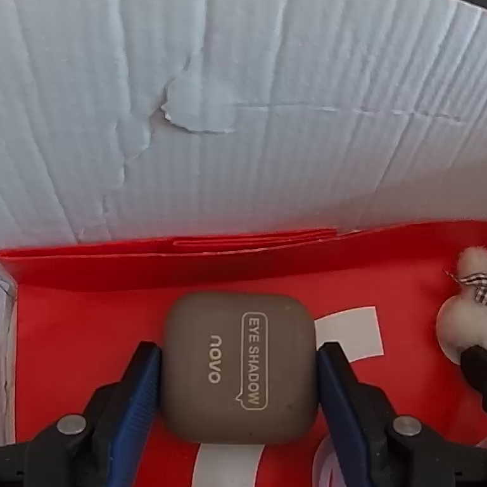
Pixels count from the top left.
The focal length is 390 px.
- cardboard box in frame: yes
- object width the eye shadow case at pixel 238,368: 45 millimeters
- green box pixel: green box not visible
